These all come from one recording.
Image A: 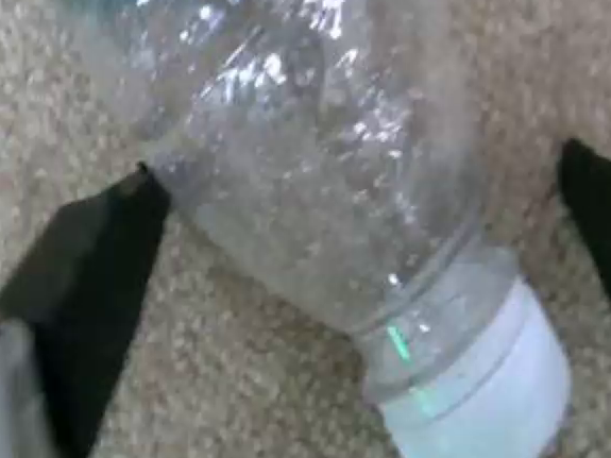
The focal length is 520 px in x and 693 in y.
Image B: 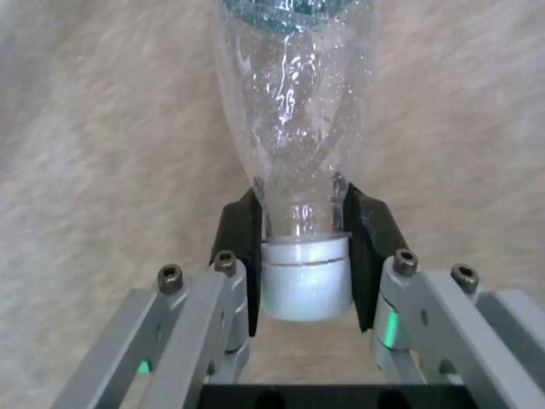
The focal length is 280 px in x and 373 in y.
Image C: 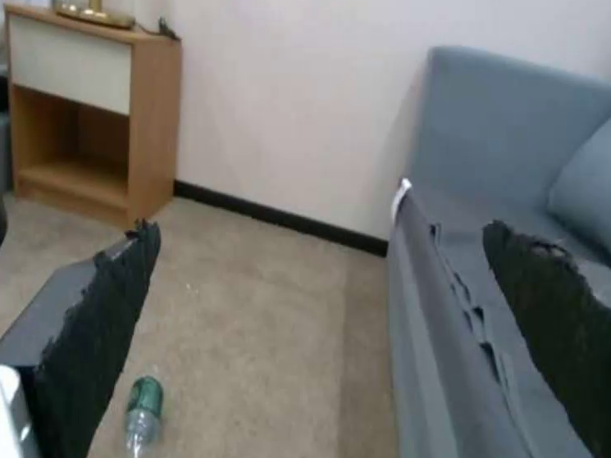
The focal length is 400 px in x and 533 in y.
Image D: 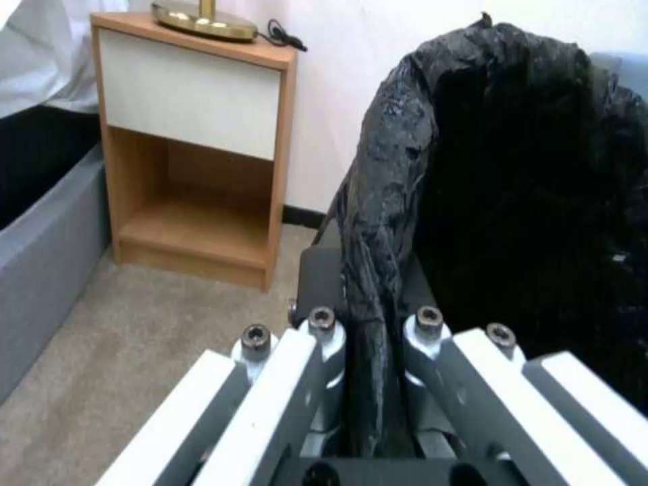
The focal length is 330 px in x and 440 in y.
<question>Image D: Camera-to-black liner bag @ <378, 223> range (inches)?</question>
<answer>Roughly 3.9 inches from the viewpoint.</answer>
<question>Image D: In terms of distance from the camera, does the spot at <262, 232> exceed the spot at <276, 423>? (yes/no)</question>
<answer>Yes</answer>
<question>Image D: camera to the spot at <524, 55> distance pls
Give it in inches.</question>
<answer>About 5.7 inches from the camera.</answer>
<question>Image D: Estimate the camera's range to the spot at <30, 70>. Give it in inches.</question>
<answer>Around 20.5 inches.</answer>
